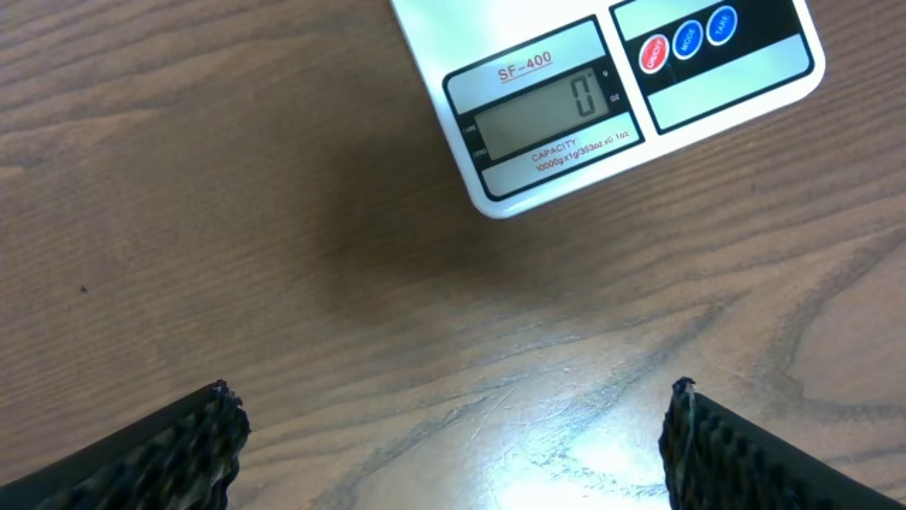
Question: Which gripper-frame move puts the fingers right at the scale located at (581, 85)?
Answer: In gripper coordinates, the offset from the fingertips to the scale is 5.1 cm to the right, 5.2 cm up and 12.6 cm forward.

